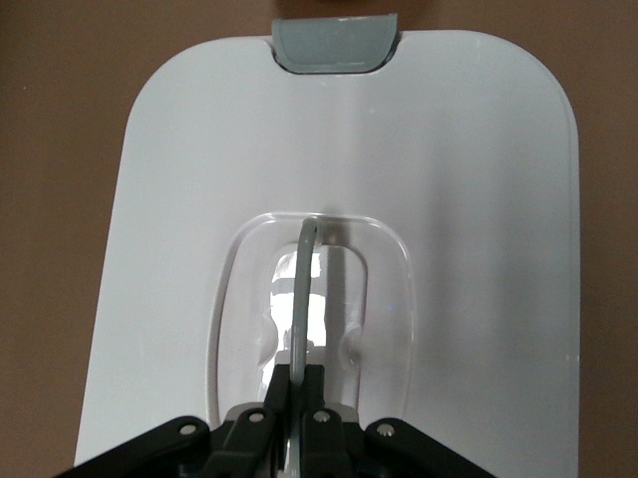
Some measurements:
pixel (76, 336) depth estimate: 32.2 centimetres.
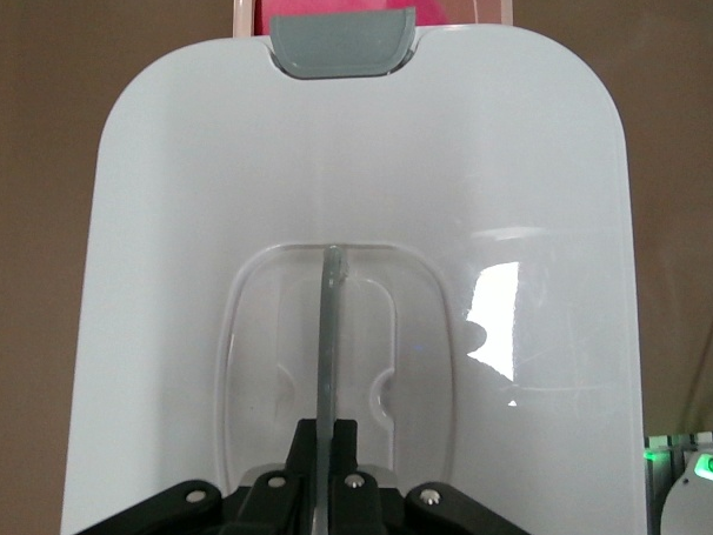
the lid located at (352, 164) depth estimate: 18.7 centimetres.
